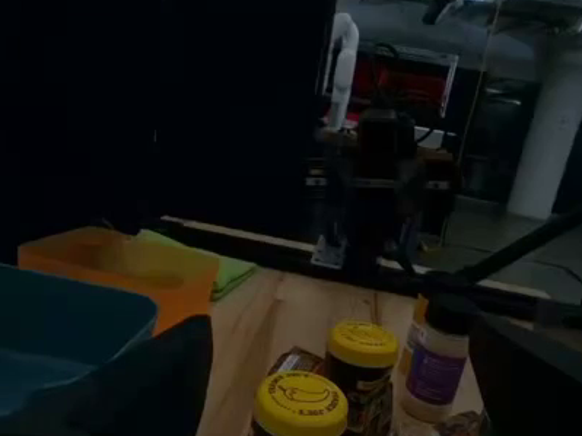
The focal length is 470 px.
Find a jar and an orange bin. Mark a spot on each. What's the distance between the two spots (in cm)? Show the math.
Jar: pixel (302, 410), depth: about 24.4 cm
Orange bin: pixel (91, 254), depth: about 59.2 cm
Difference in the image plane: about 27.9 cm
Depth difference = 59.2 - 24.4 = 34.8 cm
Straight-line distance = sqrt(difference in the image plane^2 + depth difference^2) = sqrt(27.9^2 + 34.8^2) = 44.6 cm
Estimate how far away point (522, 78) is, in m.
4.909
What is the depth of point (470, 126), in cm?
504.9
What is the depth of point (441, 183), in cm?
56.9
